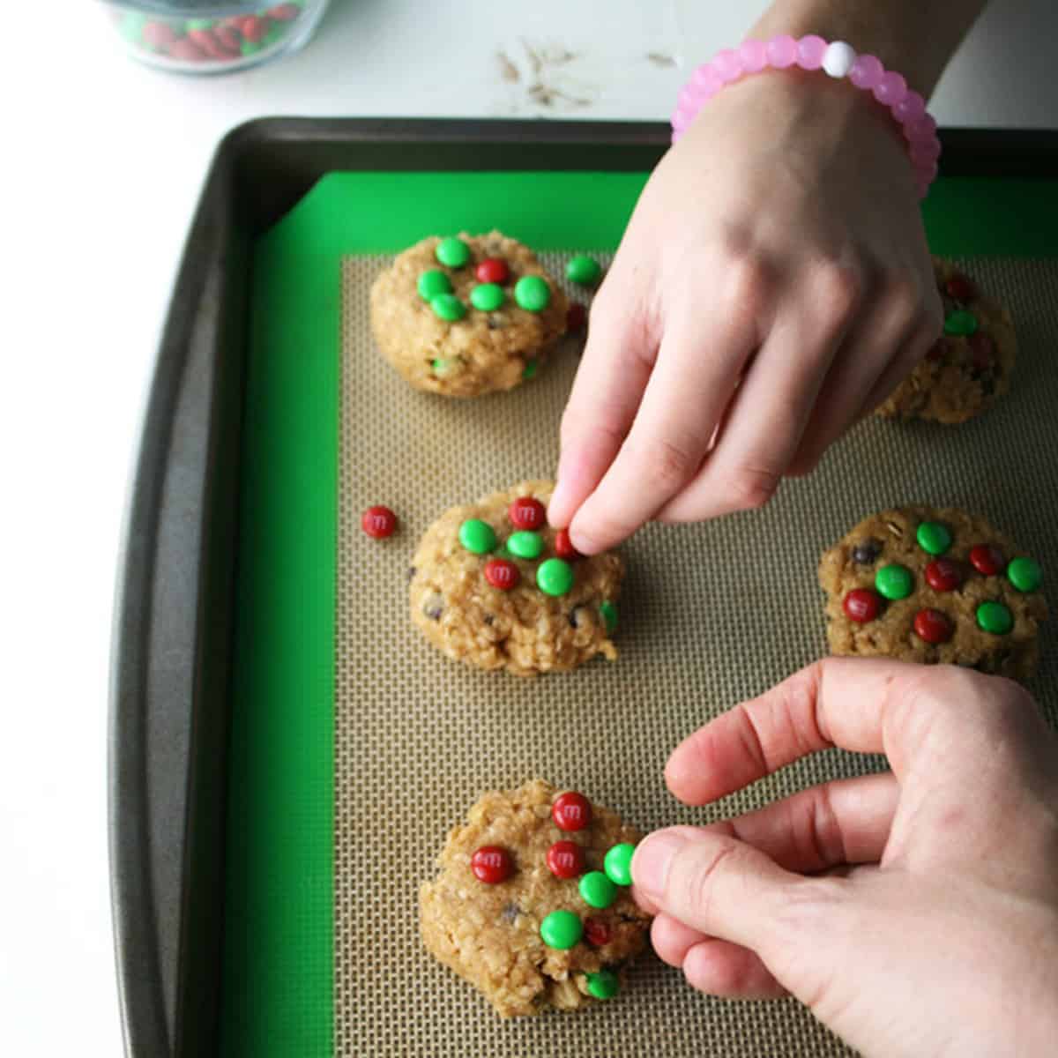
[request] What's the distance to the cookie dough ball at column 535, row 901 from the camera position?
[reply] 50.1 cm
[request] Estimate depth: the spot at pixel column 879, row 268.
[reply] 45.2 cm
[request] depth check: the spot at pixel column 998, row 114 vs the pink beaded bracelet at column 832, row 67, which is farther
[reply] The spot at pixel column 998, row 114
